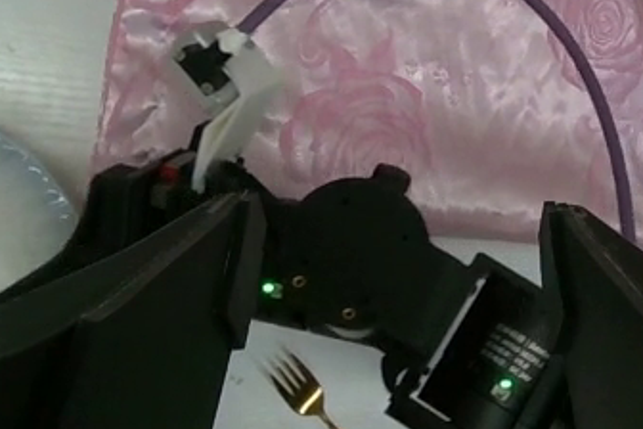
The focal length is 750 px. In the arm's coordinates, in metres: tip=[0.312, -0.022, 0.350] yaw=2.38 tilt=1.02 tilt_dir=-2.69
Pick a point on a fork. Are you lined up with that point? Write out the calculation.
Fork: at (288, 372)
Going straight down, the gripper lands at: (176, 182)
Error right in the image ≈ 0.100 m
Error up in the image ≈ -0.128 m
Image right, in the arm's axes = (cos(yaw), sin(yaw)) = (cos(2.38), sin(2.38)) = (-0.724, 0.690)
Image up, in the arm's axes = (-sin(yaw), cos(yaw)) = (-0.690, -0.724)
Move = error right × image right + error up × image up = 0.100 × (-0.724, 0.690) + (-0.128) × (-0.690, -0.724) = (0.016, 0.162) m
New position = tip + move = (0.312, -0.022) + (0.016, 0.162) = (0.328, 0.140) m
Length of the move = √(0.016² + 0.162²) = 0.163 m
Lined up (within 0.02 m)? 0.163 ≥ 0.02, so no
